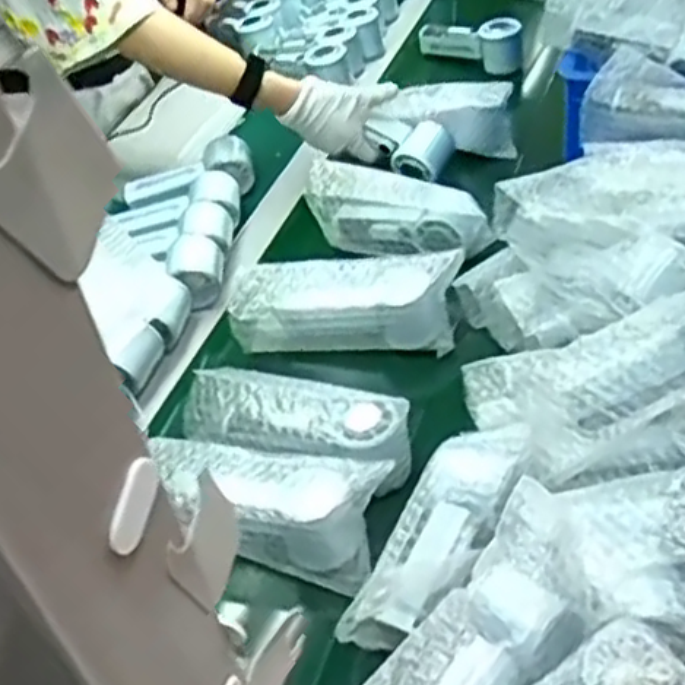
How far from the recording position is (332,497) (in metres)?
0.67

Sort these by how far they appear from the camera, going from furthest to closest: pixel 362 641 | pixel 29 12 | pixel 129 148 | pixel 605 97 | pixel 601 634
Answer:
pixel 129 148 → pixel 29 12 → pixel 605 97 → pixel 362 641 → pixel 601 634

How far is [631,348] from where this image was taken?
0.64 meters

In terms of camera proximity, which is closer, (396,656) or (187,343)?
(396,656)

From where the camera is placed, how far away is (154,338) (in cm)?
84.7

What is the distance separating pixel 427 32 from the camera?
1255 millimetres

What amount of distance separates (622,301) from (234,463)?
32.7 centimetres

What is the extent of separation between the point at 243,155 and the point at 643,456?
0.60m

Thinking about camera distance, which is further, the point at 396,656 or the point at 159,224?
the point at 159,224

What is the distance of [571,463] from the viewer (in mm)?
657

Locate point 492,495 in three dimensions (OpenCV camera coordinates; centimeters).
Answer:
(10.8, 10.9, 64.6)

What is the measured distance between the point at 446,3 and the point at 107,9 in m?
0.70

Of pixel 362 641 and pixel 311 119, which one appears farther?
pixel 311 119

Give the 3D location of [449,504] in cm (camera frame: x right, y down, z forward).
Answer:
(7.8, 11.8, 65.9)

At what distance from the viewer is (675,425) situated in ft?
2.06

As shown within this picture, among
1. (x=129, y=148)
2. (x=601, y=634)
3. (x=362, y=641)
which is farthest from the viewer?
(x=129, y=148)

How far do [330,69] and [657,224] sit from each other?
24.28 inches

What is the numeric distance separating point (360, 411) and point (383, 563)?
13.4 cm

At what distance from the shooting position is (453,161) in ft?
3.49

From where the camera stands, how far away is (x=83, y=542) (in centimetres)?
15.9

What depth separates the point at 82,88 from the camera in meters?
1.11

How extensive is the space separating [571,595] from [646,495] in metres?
0.08

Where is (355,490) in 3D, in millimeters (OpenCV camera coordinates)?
(10, 108, 665)
